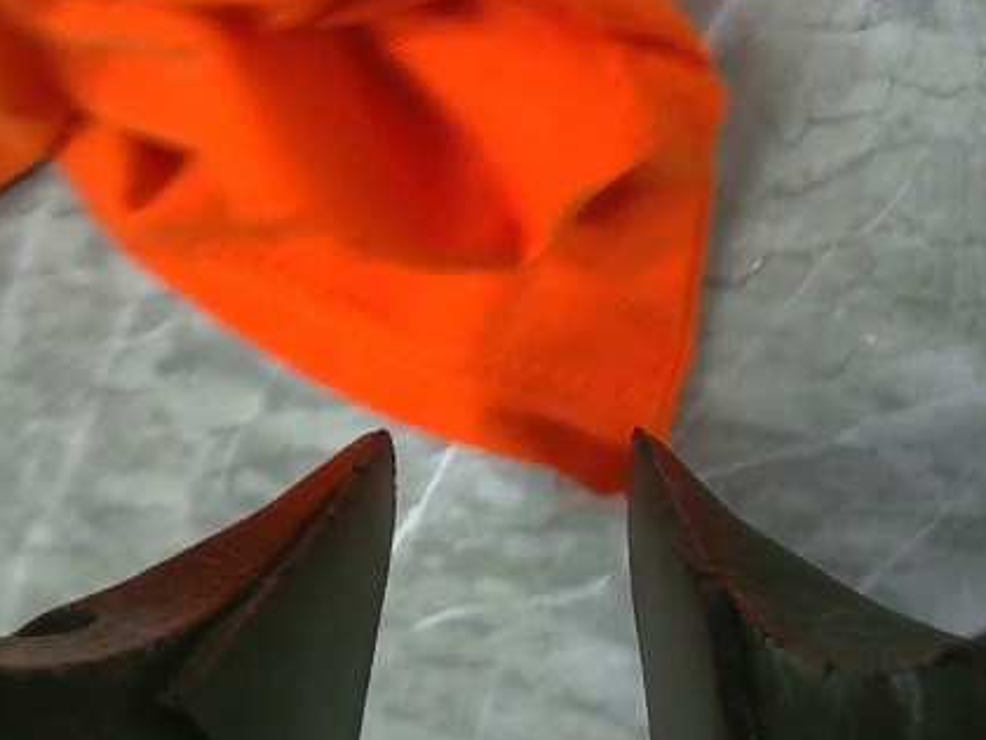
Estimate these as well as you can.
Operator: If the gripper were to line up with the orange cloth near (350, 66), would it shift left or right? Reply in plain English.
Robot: I'd say left.
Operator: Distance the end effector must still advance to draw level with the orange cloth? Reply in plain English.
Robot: 0.035 meters forward.
